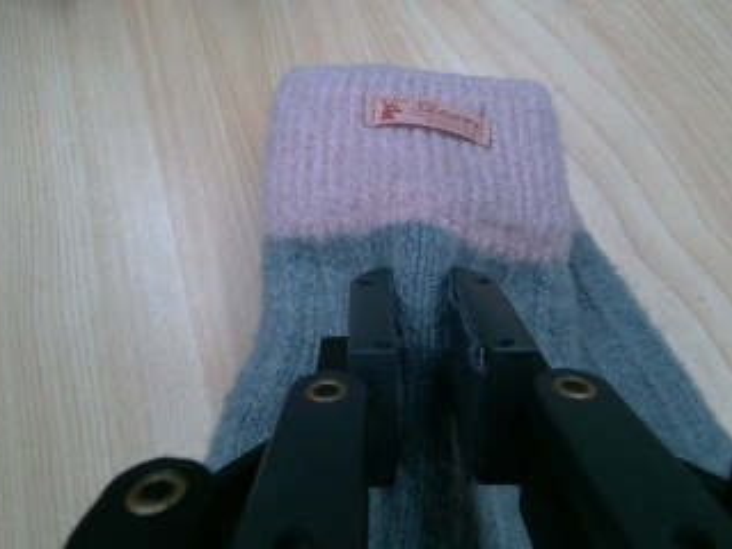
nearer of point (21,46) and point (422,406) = point (422,406)
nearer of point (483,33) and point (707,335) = point (707,335)
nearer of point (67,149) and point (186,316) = point (186,316)
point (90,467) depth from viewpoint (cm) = 14.6
